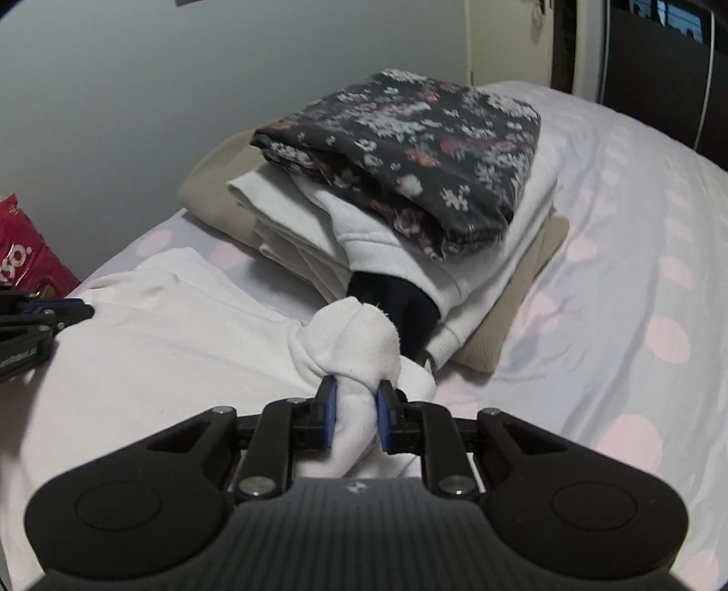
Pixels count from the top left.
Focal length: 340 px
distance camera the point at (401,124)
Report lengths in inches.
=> 10.1
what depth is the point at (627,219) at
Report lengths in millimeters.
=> 397
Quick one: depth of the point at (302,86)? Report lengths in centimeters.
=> 130.7
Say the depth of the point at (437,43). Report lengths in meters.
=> 1.611
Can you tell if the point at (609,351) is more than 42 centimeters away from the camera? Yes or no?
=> No.
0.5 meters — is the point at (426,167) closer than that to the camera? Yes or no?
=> Yes.
